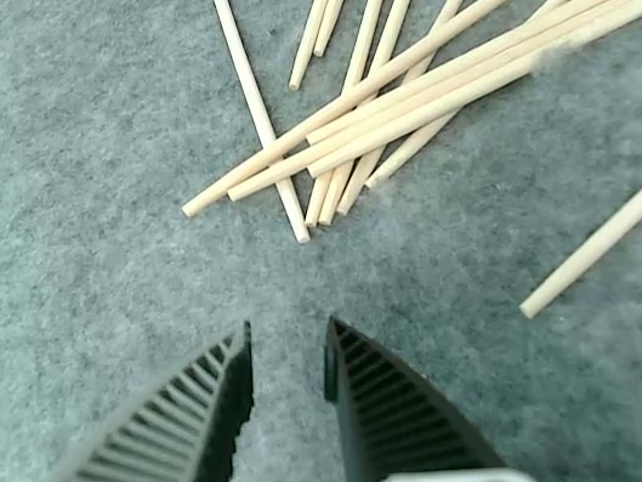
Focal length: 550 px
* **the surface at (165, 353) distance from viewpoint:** 15.6 cm.
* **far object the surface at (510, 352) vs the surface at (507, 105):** The surface at (507, 105).
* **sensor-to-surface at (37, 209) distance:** 18.7 cm.
